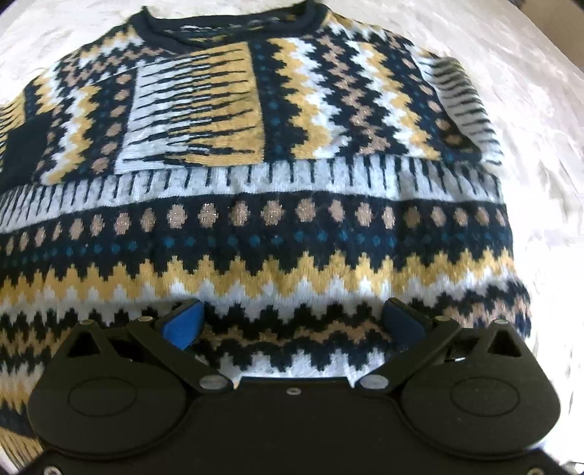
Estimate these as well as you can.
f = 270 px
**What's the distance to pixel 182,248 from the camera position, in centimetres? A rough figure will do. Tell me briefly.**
Pixel 182,248 sits 13 cm from the camera.

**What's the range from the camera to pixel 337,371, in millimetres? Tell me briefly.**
The distance from the camera to pixel 337,371 is 128 mm.

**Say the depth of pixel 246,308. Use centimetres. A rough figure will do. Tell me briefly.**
Pixel 246,308 is at a depth of 13 cm.

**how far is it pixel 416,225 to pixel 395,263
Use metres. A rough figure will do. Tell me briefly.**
The real-world distance between pixel 416,225 and pixel 395,263 is approximately 0.03 m.

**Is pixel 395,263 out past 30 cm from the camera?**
nope

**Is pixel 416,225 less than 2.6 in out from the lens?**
nope

